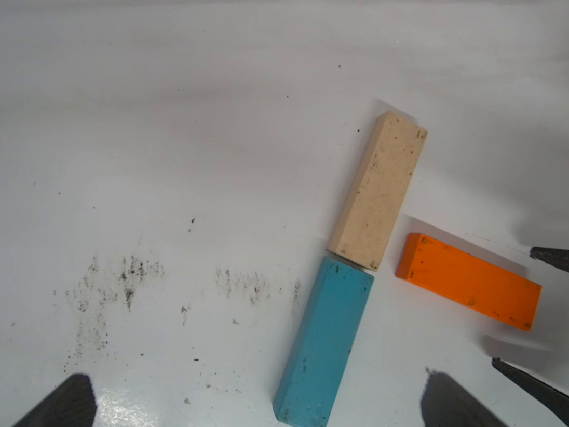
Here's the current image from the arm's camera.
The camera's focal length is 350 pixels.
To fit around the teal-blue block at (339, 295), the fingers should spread 0.03 m.
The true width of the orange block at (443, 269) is 0.03 m.
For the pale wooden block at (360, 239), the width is 0.03 m.
